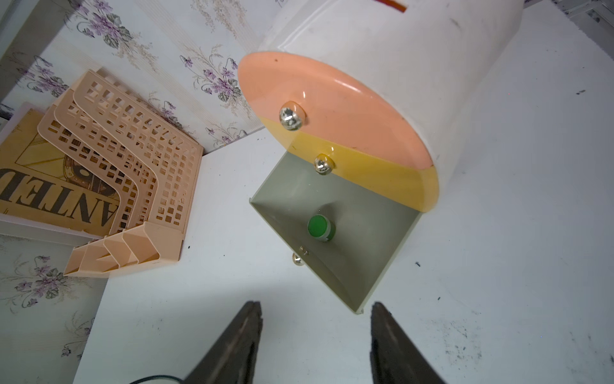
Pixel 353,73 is 24 cm above the tabletop.
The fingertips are 23 cm off the tabletop.
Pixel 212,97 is 10 cm above the tabletop.
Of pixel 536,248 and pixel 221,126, pixel 221,126 is higher.
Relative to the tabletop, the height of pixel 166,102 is 15 cm.
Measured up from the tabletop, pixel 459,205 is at 0 cm.
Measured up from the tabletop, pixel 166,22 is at 25 cm.
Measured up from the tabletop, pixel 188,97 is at 13 cm.
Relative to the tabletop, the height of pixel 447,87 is 20 cm.
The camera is 33 cm above the tabletop.
